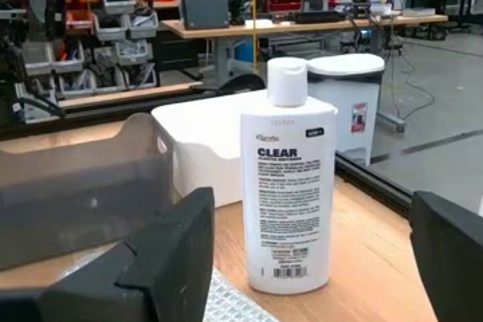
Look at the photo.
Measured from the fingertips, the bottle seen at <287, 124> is 0.182 metres away.
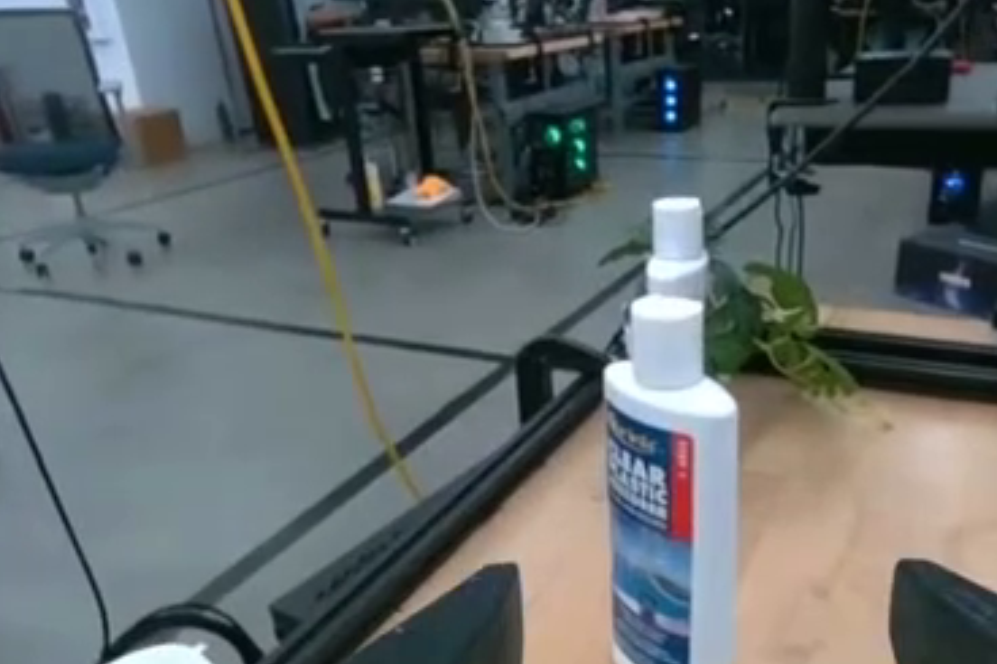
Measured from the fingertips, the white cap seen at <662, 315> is 0.219 metres away.
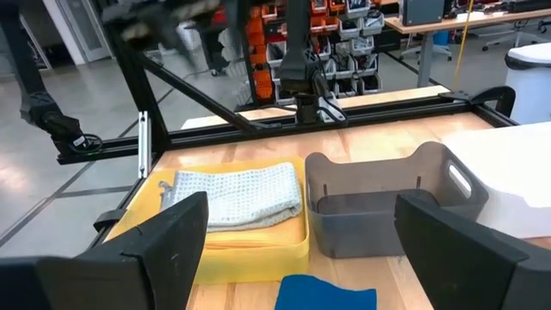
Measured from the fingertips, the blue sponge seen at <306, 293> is 0.228 metres away.
